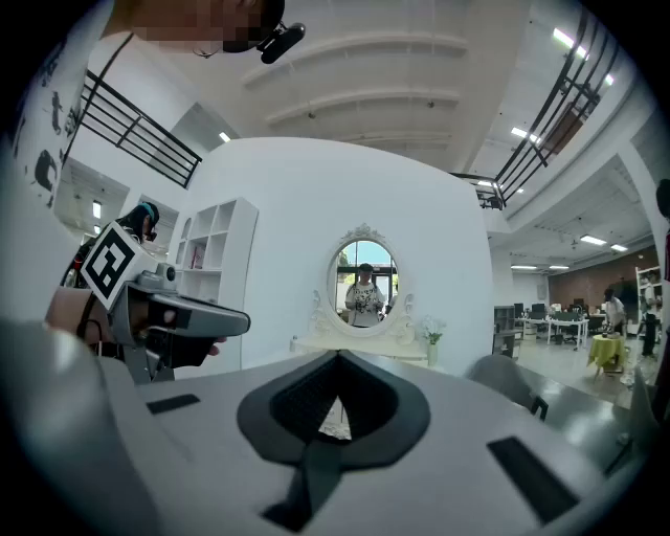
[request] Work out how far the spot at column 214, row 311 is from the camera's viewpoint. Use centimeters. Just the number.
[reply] 13.3
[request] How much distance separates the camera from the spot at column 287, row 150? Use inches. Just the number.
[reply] 58.9
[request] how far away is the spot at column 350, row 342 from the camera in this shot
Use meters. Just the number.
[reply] 0.924
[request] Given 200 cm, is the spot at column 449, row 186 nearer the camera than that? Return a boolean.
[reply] true
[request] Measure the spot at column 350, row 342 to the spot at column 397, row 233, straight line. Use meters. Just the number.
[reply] 0.768
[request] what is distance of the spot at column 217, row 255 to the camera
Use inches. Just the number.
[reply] 47.6
